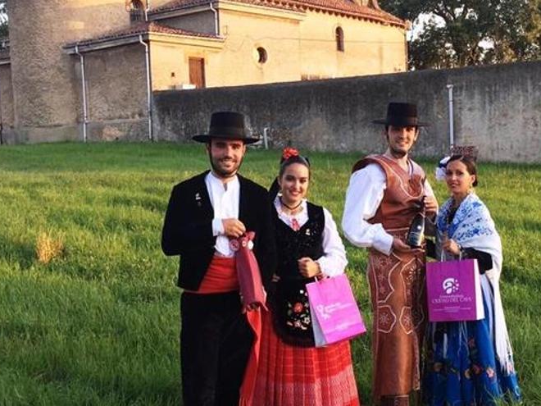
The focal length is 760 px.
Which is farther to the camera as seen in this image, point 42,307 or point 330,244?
point 42,307

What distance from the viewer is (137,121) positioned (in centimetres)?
2706

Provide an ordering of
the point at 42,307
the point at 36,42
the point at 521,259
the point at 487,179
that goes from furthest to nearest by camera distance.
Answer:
1. the point at 36,42
2. the point at 487,179
3. the point at 521,259
4. the point at 42,307

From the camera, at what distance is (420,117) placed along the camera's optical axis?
794 inches

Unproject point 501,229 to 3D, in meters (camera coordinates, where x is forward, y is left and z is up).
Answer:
(9.22, -2.83, -0.32)

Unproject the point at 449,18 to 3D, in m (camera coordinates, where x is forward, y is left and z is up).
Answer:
(38.56, -9.16, 9.43)

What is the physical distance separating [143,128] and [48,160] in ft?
20.7

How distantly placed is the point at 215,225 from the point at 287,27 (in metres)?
27.8

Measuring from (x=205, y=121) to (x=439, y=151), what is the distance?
846 centimetres

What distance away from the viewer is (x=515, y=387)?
14.1 feet

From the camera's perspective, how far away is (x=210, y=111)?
974 inches

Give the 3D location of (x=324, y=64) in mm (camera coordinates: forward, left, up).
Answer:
(33034, -2341, 6037)

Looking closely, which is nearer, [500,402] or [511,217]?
[500,402]

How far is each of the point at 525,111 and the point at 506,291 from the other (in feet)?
41.1

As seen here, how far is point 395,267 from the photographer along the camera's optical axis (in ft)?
13.9

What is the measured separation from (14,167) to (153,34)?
27.5 feet

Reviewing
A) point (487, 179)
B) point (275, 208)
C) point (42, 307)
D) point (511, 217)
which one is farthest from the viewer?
point (487, 179)

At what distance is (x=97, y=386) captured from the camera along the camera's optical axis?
466 centimetres

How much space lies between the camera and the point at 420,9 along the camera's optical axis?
3901 cm

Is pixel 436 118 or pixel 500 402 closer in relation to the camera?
pixel 500 402

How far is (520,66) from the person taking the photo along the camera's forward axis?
709 inches

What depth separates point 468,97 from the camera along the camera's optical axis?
62.1 ft

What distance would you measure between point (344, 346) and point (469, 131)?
15788 mm
